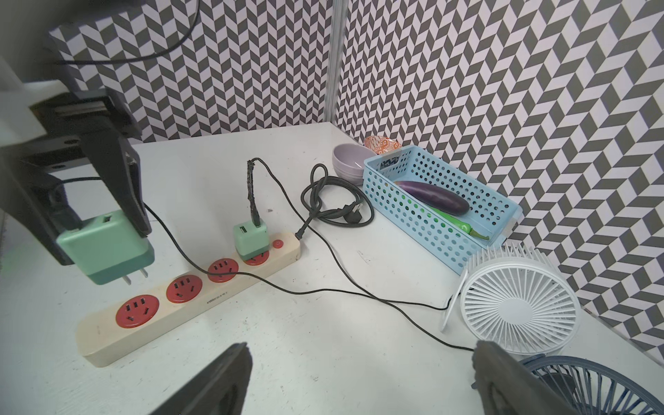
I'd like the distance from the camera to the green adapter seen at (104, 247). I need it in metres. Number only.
0.189
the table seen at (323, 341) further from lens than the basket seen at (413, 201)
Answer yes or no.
no
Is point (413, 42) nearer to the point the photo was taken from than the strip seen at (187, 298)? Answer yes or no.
no
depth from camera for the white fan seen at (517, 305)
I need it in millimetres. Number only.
291
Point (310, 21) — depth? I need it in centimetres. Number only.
66.8
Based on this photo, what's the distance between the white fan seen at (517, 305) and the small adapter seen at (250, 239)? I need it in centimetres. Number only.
35.6
